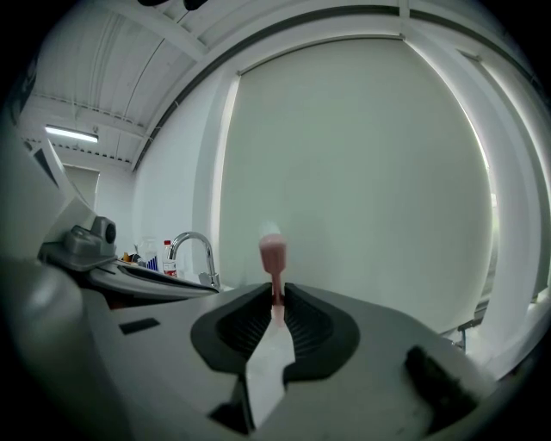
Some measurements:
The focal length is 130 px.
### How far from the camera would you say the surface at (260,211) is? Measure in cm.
Roughly 60.8 cm from the viewpoint.

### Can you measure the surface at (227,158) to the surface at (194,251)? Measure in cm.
roughly 57.8 cm

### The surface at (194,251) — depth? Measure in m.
The depth is 0.582 m.

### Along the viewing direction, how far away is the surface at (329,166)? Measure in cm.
It's 49.2 cm away.

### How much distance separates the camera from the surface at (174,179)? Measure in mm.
Looks like 758 mm.

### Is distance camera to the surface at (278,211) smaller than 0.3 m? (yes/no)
no

